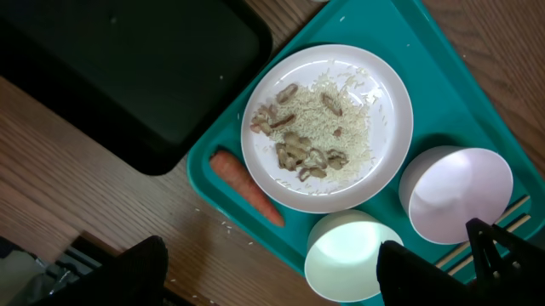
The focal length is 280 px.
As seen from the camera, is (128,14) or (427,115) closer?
(128,14)

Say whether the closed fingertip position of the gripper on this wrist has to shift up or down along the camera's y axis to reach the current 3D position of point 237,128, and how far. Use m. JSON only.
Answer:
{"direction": "up", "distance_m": 0.061}

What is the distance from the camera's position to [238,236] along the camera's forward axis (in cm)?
35.4

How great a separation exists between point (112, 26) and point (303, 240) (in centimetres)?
32.2

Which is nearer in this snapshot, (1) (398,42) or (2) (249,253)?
(1) (398,42)

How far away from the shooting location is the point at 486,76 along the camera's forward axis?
0.311m

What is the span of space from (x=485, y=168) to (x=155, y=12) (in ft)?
1.286

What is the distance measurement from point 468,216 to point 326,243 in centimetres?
17.5

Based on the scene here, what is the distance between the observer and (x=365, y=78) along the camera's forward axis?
29.3 cm

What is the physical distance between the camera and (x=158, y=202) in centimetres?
32.9

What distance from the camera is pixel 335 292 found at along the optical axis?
346 mm

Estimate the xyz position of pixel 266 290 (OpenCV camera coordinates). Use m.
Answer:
(-0.010, 0.192, 0.386)

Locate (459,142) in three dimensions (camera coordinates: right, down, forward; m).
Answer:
(0.226, -0.014, 0.333)

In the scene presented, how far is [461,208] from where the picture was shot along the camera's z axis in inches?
13.35

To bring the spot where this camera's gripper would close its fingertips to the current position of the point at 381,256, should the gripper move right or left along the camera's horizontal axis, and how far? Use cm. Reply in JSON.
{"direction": "right", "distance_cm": 3.8}

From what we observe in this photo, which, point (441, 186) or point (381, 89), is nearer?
point (381, 89)

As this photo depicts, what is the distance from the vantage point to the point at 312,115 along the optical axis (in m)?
0.292

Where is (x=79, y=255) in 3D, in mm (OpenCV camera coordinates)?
(-230, 121, 325)

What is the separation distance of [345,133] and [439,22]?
0.152 metres

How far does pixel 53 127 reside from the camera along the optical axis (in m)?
0.290

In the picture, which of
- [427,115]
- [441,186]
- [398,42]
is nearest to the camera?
[398,42]

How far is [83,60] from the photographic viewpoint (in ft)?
0.890

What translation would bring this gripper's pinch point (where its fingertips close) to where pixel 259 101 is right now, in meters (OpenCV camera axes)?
(-0.014, -0.089, 0.197)

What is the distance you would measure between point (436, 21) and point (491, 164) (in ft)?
0.553

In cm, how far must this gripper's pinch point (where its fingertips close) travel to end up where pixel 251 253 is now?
28.7

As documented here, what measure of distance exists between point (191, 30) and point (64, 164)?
20.5cm

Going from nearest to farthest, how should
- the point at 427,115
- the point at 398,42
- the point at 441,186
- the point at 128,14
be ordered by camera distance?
1. the point at 128,14
2. the point at 398,42
3. the point at 427,115
4. the point at 441,186
